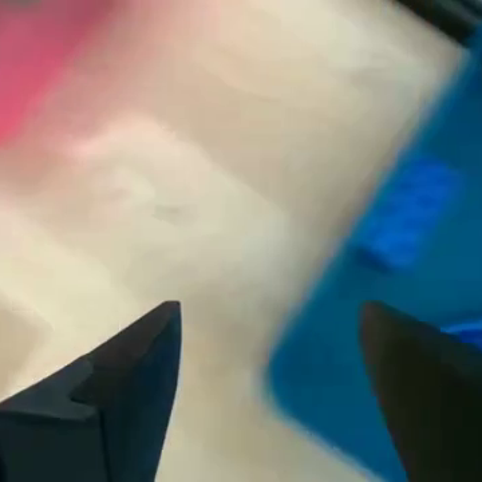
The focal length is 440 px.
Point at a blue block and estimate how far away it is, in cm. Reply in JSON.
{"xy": [418, 194], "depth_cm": 23.0}
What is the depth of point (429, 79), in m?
0.26
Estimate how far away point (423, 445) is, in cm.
7.8
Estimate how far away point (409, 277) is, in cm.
24.7
